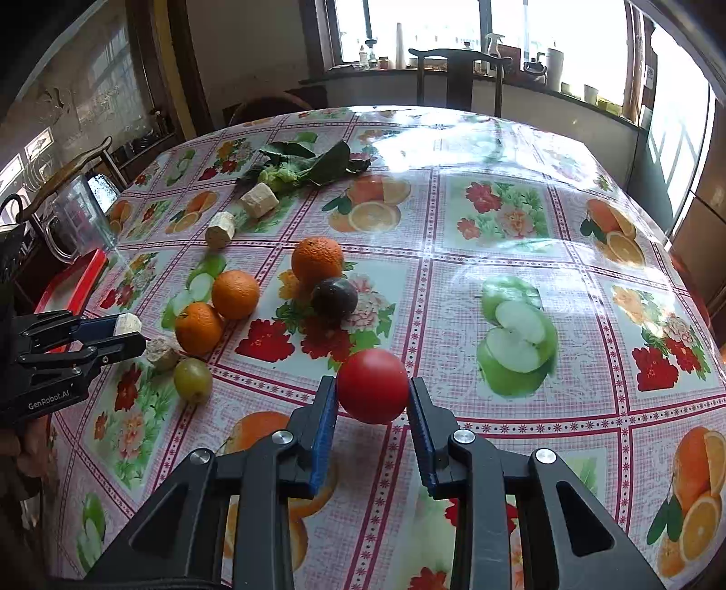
Input: Give me the width of the smooth red round tomato, please. In mm, please. Reply in plain English.
Output: To grasp the smooth red round tomato, the gripper must open about 29 mm.
Input: Between the green fruit near (x=497, y=289) and the beige chunk near (x=261, y=199), which is further from where the shot was taken? Reply in plain English.
Output: Comparing the green fruit near (x=497, y=289) and the beige chunk near (x=261, y=199), the more distant object is the beige chunk.
Input: What's the z-distance of the smooth red round tomato from the camera in mm? Reply in plain English.
Output: The camera sees the smooth red round tomato at a depth of 106 mm.
